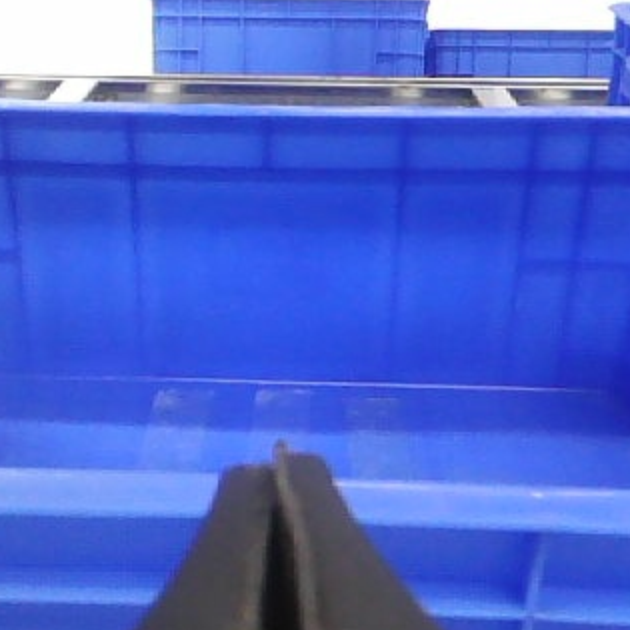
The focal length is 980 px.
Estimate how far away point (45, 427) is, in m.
0.520
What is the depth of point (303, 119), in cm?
49.6
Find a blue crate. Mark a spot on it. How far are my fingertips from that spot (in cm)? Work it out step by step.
Where the fingertips would meet: pixel (281, 535), depth ≈ 11.7 cm
Blue crate: pixel (207, 37), depth ≈ 154.6 cm
Ahead = object depth - fingertip depth = 154.6 - 11.7 = 142.9 cm
Right of the fingertips ≈ -7.9 cm
Down from the fingertips ≈ -39.0 cm
Total distance = √(ahead² + right² + down²) = √(142.9² + (-7.9)² + (-39.0)²) = 148.3 cm
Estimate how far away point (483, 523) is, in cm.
20.6
